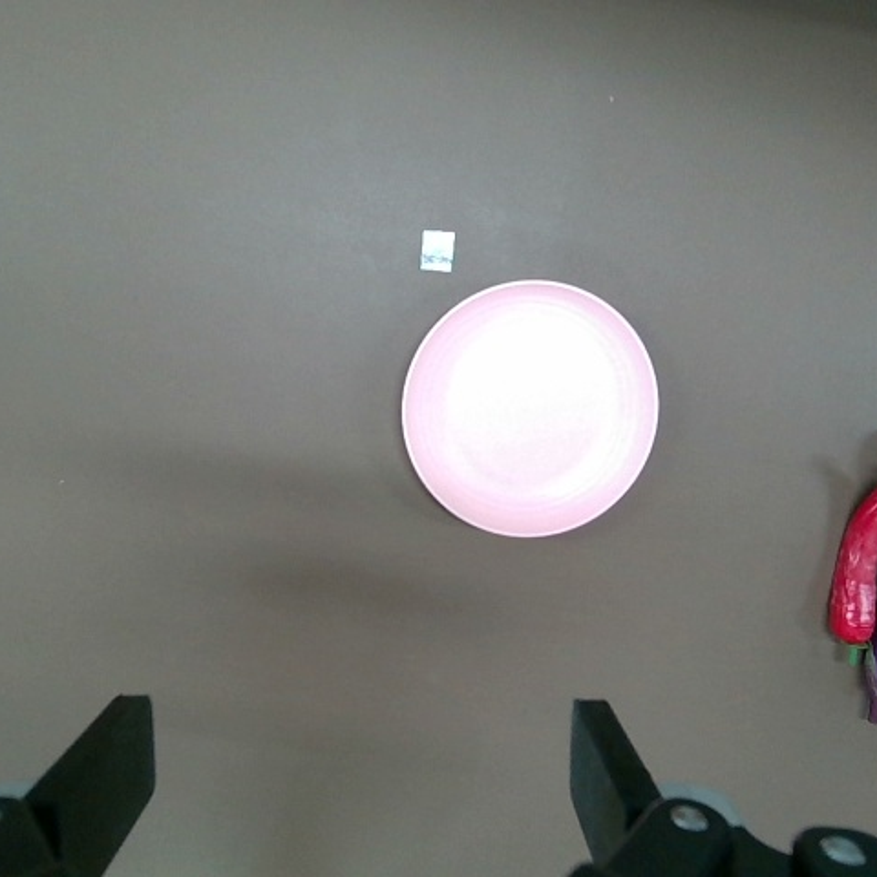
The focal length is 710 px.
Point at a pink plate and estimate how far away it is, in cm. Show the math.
Location: (532, 401)
Opposite edges: (402, 409), (656, 409)
Apparent size = 656 - 402 = 254 px
True size ≈ 19.8 cm
Depth = focal length · true size / apparent size = 710 · 19.8 / 254 = 55.3 cm
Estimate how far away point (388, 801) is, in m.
0.616
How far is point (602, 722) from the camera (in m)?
0.135
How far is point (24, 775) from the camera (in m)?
0.603
